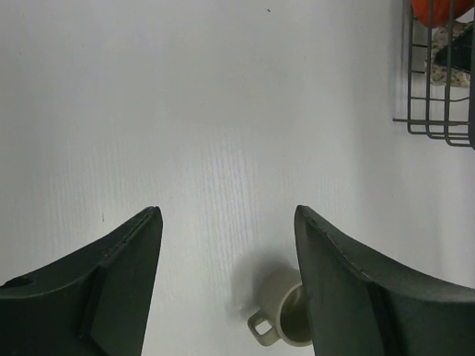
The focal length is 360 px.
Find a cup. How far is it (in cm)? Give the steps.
Location: (282, 302)
Edge pixels: (272, 274), (280, 338)
Size in the image = sqrt((280 - 272)^2 + (338 - 274)^2) = 64 px
Actual size ≈ 6.2 cm
Depth = focal length * actual size / size in the image = 360 * 6.2 / 64 = 34.9 cm
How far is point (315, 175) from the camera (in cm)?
39.6
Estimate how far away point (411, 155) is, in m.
0.452
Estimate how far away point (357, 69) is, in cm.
41.0
